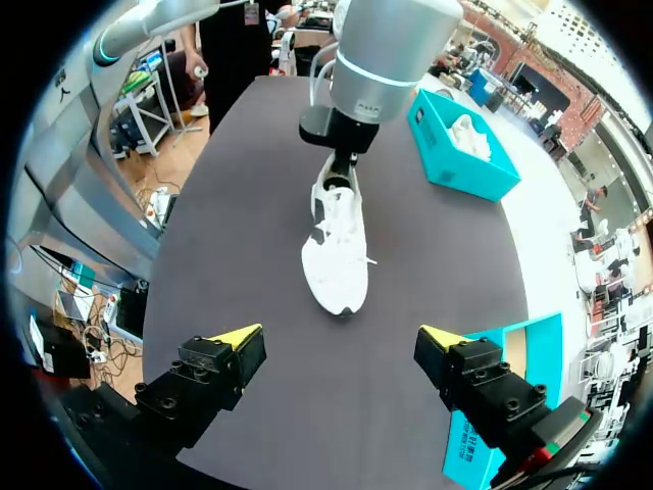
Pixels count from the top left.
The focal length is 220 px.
Euclidean the shoe at column 336, row 250–pixel column 379, row 81 (millimetres): 246
range to pixel column 306, row 358 (millimetres): 329
distance from pixel column 305, row 80 to pixel column 361, row 91 (millimetres): 792
estimated depth of pixel column 238, row 168 (millimetres): 455
distance from camera to pixel column 361, row 91 (millimetres): 181
the shoe at column 336, row 250 range from camera (millimetres): 336
